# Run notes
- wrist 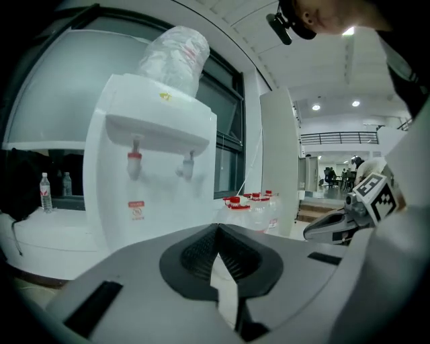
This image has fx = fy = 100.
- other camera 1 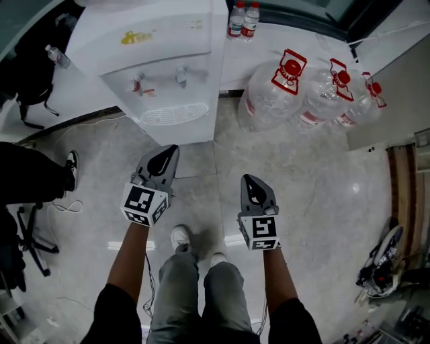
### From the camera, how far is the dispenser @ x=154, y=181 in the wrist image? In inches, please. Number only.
8.3

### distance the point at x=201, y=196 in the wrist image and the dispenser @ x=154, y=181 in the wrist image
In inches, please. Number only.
5.1

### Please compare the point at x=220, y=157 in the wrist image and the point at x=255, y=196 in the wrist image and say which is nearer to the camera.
point at x=255, y=196 in the wrist image

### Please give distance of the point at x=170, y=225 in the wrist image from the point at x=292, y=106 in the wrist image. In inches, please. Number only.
62.2

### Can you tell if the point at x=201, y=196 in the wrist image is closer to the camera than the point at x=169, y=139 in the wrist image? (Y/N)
N

